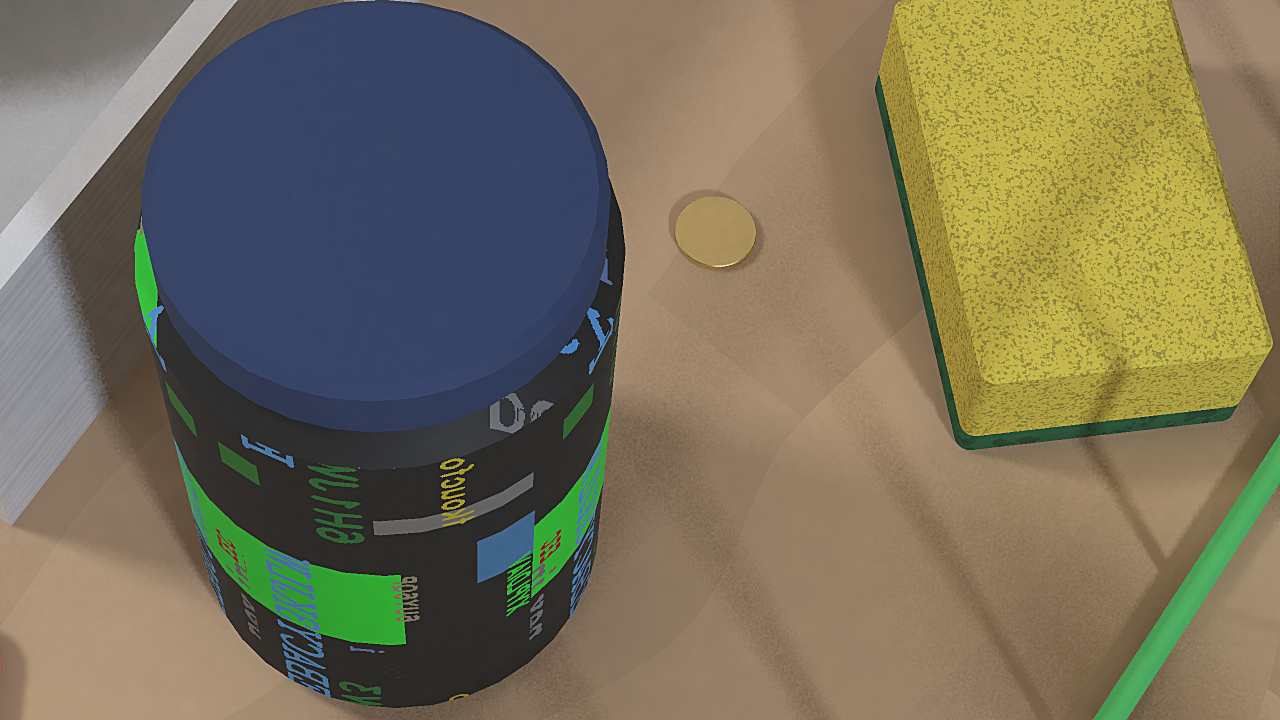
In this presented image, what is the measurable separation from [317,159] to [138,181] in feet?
0.333

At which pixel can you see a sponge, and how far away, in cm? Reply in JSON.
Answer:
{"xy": [1067, 219], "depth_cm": 53.3}

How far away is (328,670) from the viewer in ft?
1.615

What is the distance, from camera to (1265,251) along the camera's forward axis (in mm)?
573

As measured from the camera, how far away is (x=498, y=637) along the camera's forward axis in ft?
1.598

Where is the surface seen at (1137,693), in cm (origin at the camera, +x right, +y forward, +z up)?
(8.5, 43.5, -5.7)

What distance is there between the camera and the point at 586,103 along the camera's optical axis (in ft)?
1.907

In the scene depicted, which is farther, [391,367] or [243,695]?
[243,695]

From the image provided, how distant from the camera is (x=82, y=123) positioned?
568mm

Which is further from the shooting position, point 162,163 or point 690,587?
point 690,587

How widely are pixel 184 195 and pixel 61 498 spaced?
0.476 ft

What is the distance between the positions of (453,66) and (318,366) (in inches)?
2.33

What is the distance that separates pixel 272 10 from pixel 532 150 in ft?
0.413

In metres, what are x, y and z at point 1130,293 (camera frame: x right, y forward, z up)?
(0.102, 0.526, 0.014)

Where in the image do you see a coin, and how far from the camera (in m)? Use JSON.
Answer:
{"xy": [715, 233], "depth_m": 0.565}

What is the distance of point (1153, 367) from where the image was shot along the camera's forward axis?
52.1 cm

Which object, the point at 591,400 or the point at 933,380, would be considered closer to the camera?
the point at 591,400

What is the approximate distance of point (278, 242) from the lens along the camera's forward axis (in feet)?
1.316

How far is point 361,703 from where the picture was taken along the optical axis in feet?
1.656
